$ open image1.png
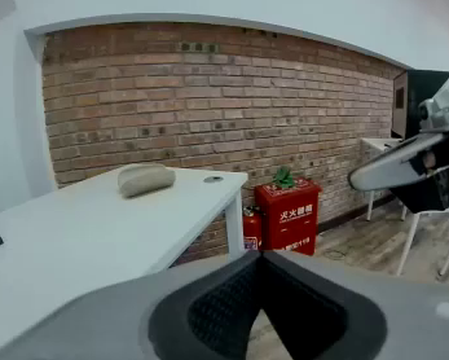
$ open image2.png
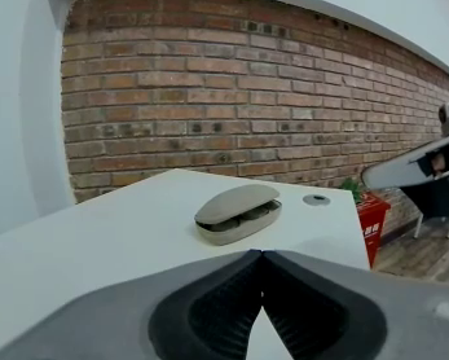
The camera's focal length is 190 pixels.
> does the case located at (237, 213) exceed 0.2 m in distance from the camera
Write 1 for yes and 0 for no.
1
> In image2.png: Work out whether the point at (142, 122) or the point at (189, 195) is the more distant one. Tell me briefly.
Probably the point at (142, 122).
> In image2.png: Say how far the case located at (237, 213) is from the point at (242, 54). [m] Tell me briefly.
0.644 m
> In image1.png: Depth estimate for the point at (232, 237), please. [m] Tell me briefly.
Roughly 0.772 m.
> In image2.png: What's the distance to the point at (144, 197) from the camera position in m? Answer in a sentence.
Its depth is about 0.502 m.
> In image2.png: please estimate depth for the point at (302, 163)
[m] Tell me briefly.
Maybe 0.850 m.
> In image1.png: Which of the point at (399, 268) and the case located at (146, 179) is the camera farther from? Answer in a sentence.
The point at (399, 268) sits farther back.
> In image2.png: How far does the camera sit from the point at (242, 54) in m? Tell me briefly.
Roughly 0.666 m from the viewpoint.
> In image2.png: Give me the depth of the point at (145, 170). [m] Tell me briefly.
Depth: 0.735 m.
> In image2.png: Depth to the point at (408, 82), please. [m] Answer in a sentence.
The point at (408, 82) sits about 0.848 m away.
